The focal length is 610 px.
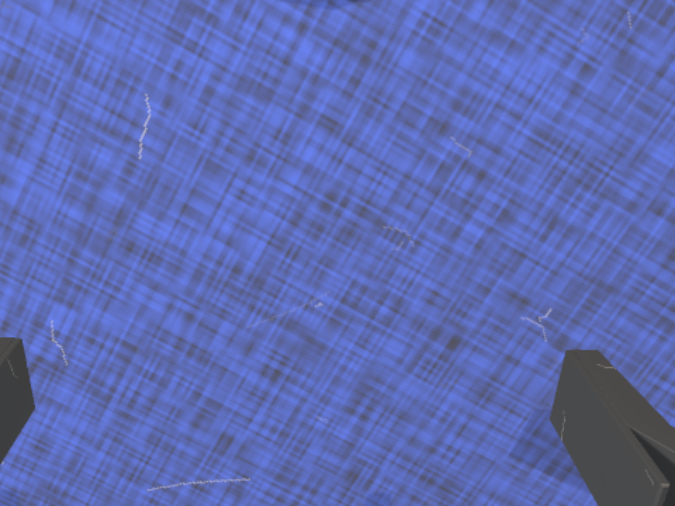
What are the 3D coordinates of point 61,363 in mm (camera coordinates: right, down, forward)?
(-80, 32, 173)

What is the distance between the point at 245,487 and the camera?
18.4cm

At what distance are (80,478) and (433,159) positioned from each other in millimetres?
141

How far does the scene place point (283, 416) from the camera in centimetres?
17.9

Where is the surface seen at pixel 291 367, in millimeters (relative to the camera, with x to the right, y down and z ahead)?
(-13, 33, 175)

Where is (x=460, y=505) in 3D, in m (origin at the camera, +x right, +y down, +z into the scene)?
(0.037, 0.076, 0.188)

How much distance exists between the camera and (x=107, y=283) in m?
0.17

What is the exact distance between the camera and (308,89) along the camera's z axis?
0.510ft

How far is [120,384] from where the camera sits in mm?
175

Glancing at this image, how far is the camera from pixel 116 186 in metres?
0.16

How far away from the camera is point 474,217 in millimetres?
165

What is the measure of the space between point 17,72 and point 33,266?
52 millimetres

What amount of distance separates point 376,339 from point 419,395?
0.02m

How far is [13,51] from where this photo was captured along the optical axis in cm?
15.1

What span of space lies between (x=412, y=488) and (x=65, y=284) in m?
0.12

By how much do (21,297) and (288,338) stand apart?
0.251 ft

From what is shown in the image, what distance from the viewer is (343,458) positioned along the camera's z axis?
0.18 metres
